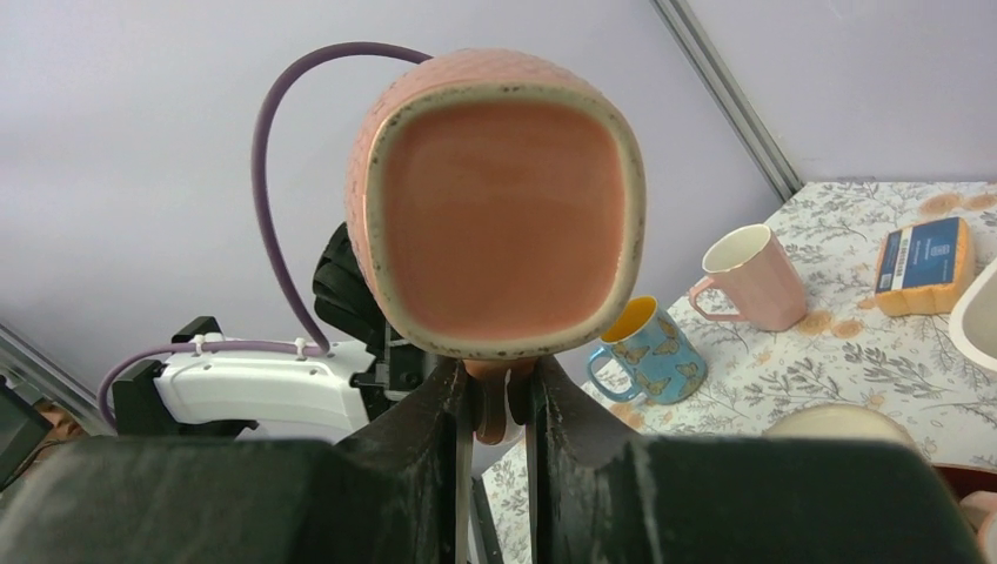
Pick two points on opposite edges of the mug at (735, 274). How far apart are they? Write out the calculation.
Physical size ≈ 12.0 cm
Opposite edges: (717, 242), (768, 331)
Apparent size = sqrt((768 - 717)^2 + (331 - 242)^2) = 103 px
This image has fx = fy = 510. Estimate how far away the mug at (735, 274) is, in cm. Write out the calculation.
Depth = focal length * physical size / apparent size = 510 * 12.0 / 103 = 59.4 cm
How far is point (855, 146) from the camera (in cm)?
68.2
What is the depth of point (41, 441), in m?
0.62
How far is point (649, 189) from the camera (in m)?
0.82
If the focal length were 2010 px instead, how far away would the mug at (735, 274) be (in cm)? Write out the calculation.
Depth = focal length * physical size / apparent size = 2010 * 12.0 / 103 = 234.2 cm
